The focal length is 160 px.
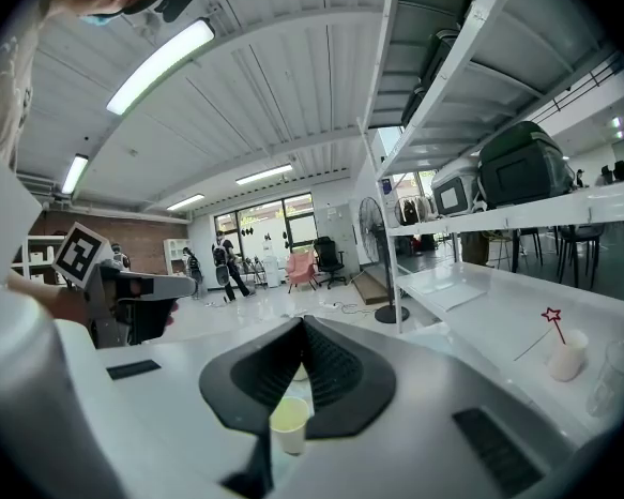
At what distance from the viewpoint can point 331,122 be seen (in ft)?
7.22

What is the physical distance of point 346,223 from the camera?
4.00 m

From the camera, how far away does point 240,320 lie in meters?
2.42

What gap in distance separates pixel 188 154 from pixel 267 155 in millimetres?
1432

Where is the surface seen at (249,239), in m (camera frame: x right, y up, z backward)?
(-1.800, 0.283, -4.484)

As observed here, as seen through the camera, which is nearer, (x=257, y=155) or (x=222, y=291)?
(x=257, y=155)

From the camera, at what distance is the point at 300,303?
287.5 cm

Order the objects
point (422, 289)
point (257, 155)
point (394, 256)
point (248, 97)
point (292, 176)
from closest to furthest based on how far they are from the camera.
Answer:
1. point (422, 289)
2. point (394, 256)
3. point (248, 97)
4. point (257, 155)
5. point (292, 176)

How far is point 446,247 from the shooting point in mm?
3635

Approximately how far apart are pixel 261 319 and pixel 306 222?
2815mm

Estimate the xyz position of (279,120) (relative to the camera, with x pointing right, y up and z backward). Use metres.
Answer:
(-0.471, 1.923, -1.965)

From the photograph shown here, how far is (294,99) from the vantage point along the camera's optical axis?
1.61 meters

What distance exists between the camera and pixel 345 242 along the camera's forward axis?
400.3cm

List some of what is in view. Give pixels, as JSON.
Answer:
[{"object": "small pot", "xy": [565, 360]}, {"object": "star stick", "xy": [551, 317]}, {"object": "white shelf", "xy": [467, 304]}]

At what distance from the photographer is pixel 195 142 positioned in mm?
1916

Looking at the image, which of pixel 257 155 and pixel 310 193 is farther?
pixel 310 193

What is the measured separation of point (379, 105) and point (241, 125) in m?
2.04

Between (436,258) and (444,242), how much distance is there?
132.9 centimetres
